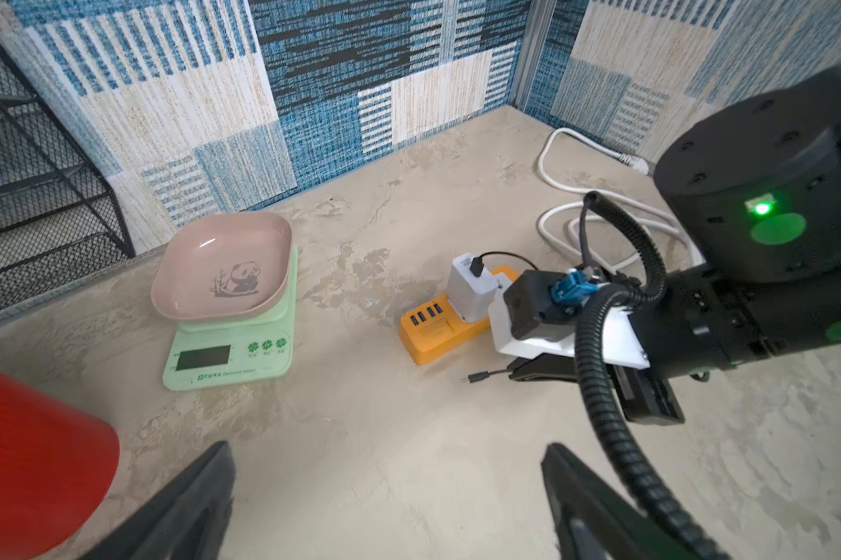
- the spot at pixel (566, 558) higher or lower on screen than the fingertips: lower
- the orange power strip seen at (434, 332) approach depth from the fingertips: 21.9 cm
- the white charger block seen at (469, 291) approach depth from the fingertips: 22.3 cm
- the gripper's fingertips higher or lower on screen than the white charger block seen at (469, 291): lower
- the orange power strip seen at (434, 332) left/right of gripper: right
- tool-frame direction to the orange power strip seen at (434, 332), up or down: down
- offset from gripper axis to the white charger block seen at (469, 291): right by 7.8 cm; down by 7.1 cm
